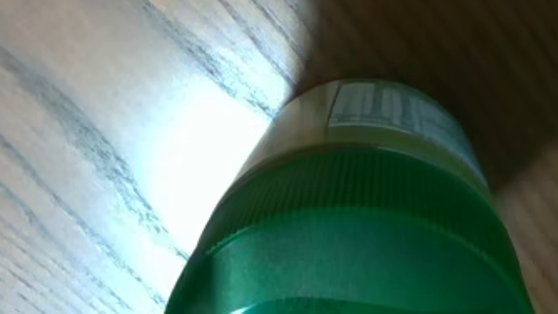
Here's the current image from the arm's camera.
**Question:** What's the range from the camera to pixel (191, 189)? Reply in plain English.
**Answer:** It's 18.1 centimeters away.

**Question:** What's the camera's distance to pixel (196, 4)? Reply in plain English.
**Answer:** Pixel (196, 4) sits about 16.0 centimeters away.

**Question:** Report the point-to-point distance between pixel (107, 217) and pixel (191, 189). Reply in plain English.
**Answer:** Looks like 3.1 centimeters.

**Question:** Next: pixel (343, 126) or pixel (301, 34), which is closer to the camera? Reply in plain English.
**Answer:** That would be pixel (343, 126).

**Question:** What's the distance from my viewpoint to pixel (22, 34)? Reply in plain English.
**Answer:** Approximately 17.3 centimeters.

